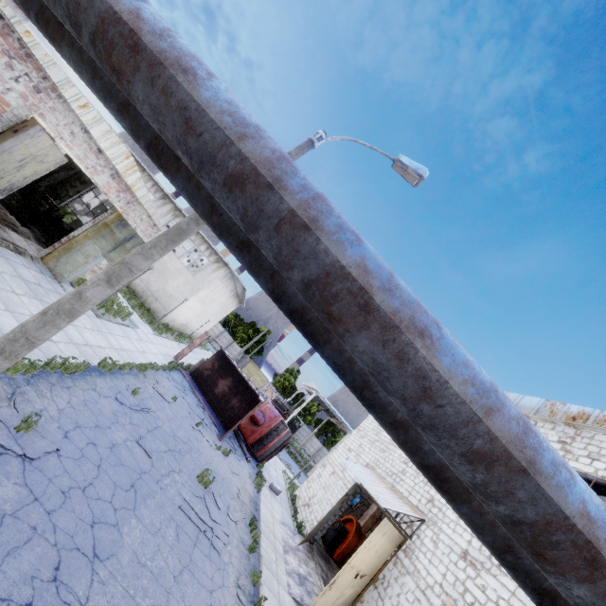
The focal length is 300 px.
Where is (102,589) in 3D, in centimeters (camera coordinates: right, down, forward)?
(-336, 481, 509)

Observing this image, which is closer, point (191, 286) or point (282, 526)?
point (282, 526)

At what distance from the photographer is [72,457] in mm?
6645

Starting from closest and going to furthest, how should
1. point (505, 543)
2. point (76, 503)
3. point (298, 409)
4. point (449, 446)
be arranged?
1. point (449, 446)
2. point (505, 543)
3. point (76, 503)
4. point (298, 409)

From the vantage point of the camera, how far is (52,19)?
3.08m

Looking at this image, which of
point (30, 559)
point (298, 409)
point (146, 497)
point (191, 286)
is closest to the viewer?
point (30, 559)

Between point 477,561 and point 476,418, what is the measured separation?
1104 cm

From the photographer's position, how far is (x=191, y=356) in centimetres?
2947

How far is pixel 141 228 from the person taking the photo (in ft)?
53.9

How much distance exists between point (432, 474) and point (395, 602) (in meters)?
11.0

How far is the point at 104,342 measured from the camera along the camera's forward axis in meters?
13.0

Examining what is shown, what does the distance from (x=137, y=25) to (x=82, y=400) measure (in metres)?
9.52

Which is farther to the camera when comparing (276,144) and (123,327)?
(123,327)

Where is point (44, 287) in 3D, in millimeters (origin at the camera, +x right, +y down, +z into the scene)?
(-10076, -608, 11789)

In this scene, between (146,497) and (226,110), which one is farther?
(146,497)

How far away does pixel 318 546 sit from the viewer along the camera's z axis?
672 inches

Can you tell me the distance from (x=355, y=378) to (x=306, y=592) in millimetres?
13656

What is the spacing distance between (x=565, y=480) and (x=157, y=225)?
19.1m

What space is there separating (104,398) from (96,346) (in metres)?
3.27

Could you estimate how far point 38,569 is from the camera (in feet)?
14.7

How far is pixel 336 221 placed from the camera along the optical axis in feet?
6.19

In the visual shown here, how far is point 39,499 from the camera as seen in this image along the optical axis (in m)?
5.28

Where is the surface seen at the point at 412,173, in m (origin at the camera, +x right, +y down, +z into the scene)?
(2.65, -3.13, 7.34)
